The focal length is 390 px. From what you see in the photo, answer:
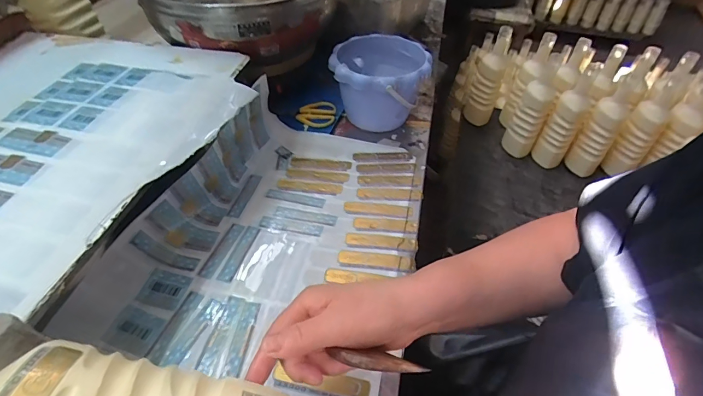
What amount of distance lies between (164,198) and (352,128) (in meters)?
0.315

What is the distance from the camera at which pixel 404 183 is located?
1.863 ft

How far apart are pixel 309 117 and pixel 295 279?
30.7 cm

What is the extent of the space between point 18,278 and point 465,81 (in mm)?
1431

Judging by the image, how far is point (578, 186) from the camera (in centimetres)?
95.3

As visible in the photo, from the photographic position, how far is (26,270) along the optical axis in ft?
1.024

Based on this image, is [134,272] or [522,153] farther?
[522,153]

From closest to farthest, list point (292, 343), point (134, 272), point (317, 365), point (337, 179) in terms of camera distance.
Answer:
point (292, 343), point (317, 365), point (134, 272), point (337, 179)

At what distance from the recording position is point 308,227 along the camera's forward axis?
0.506 meters

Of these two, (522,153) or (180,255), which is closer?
(180,255)

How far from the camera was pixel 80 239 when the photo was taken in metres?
0.332

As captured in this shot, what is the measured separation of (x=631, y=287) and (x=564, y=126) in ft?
2.505

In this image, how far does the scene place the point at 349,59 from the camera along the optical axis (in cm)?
67.8

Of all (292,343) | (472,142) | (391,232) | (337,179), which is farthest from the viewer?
(472,142)

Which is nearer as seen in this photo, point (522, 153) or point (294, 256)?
point (294, 256)

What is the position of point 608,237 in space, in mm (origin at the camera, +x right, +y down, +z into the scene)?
(201, 31, 305)

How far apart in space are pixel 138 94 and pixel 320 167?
253 millimetres

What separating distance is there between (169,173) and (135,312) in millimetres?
155

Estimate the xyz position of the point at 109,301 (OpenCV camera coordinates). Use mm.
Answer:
(-250, 106, 402)

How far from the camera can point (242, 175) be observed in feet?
1.849

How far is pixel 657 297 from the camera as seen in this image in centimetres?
22.5

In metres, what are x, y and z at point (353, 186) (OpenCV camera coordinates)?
(0.004, -0.017, 0.563)

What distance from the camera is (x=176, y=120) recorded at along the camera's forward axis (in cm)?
45.2
